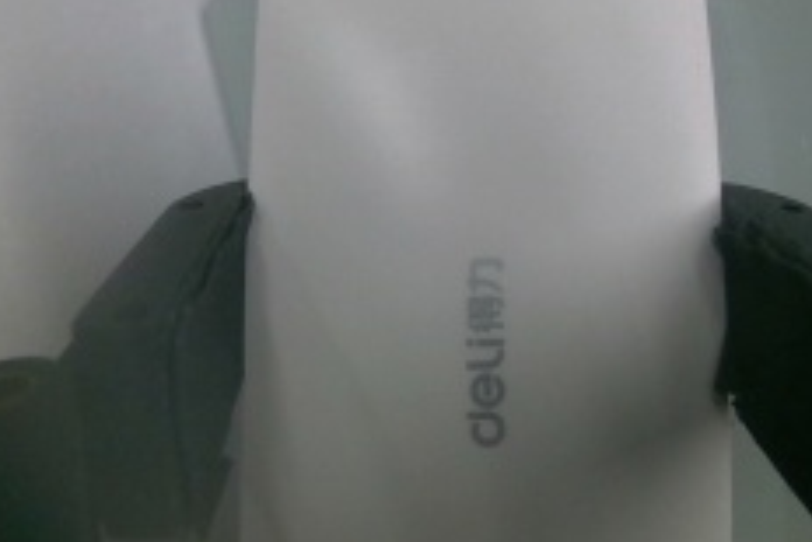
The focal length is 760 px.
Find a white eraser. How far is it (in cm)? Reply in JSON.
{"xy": [488, 456], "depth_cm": 7.7}
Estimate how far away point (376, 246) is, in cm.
8.3
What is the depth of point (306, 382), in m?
0.079
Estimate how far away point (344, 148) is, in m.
0.087
